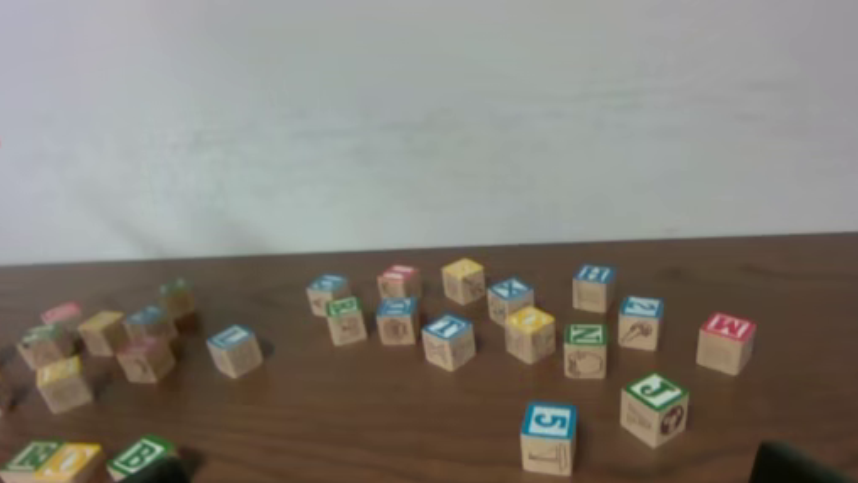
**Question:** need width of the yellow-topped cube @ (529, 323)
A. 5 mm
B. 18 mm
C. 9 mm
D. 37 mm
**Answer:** D

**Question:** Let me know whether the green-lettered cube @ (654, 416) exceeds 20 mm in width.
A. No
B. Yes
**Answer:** B

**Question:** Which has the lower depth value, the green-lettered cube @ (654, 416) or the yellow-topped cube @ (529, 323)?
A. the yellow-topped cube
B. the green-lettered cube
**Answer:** B

